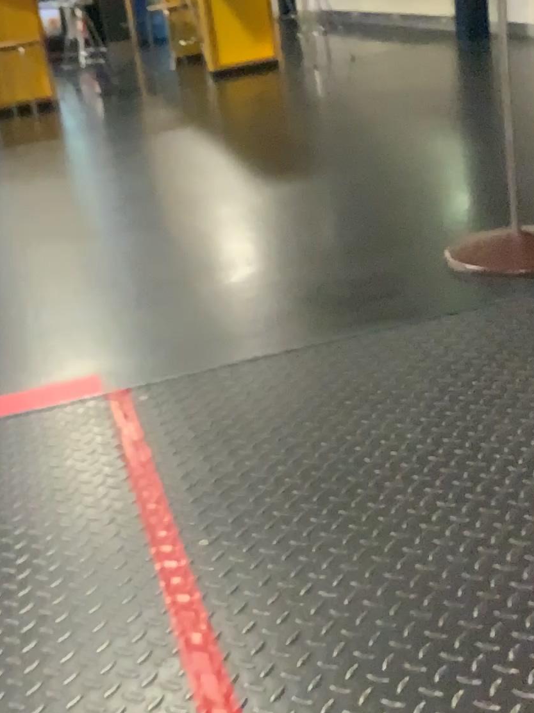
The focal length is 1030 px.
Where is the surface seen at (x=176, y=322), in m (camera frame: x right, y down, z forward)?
(-0.21, -0.08, 2.36)

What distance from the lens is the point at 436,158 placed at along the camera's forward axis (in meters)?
3.53

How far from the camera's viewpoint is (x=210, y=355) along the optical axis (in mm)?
2145

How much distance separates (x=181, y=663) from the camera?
1257 millimetres

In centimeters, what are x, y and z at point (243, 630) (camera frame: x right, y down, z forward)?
(-3, 34, 130)

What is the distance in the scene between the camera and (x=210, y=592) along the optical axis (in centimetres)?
139

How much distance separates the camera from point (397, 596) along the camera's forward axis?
4.35ft

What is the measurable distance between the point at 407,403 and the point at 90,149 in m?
3.14

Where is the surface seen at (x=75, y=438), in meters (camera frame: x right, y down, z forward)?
(-0.35, 0.15, 1.87)

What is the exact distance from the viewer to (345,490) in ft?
5.19

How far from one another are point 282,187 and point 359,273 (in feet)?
3.33

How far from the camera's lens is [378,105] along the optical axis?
15.3 ft

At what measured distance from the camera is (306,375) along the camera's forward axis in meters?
1.99

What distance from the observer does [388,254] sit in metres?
2.62
